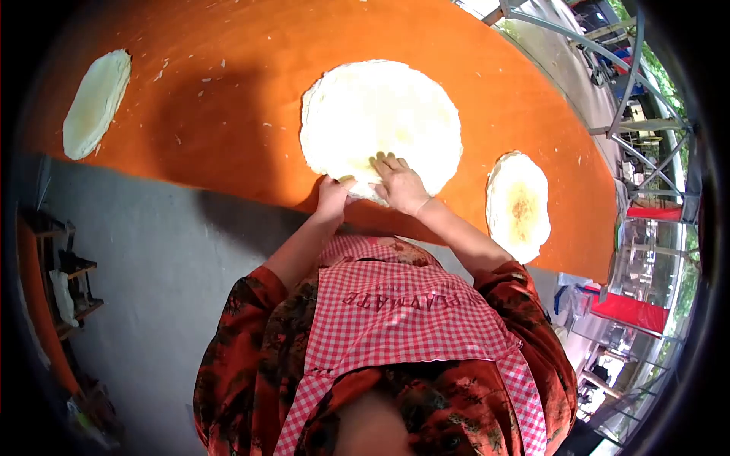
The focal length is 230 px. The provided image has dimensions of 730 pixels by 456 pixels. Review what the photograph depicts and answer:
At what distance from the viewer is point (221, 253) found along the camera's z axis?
1.162 metres

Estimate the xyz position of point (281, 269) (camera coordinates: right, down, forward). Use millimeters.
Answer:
(-140, 71, 391)

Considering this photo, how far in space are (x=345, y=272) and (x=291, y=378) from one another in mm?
165

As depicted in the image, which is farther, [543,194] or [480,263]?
[543,194]

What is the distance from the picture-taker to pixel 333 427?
131 millimetres

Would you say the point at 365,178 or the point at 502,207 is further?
the point at 502,207

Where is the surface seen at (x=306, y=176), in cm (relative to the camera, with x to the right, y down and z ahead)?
(-12.1, -11.7, 49.8)

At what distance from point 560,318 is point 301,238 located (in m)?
3.705

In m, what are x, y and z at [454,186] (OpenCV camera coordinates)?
(0.269, -0.126, 0.630)

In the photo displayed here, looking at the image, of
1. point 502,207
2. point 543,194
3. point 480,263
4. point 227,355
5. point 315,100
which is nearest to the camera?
point 227,355

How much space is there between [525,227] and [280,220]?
1109 mm

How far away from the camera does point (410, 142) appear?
54.3cm

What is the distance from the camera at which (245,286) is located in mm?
330

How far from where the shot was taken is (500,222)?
657mm

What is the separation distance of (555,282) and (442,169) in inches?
113.86

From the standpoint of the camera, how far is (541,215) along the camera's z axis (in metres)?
0.737

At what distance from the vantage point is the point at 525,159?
26.37 inches

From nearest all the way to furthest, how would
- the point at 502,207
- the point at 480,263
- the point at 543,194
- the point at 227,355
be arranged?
the point at 227,355, the point at 480,263, the point at 502,207, the point at 543,194

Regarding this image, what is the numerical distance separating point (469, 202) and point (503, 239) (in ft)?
0.607

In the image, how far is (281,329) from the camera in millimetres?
234

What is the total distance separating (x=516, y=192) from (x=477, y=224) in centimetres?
21.7

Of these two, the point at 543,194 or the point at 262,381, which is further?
the point at 543,194

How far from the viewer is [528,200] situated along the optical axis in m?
0.708
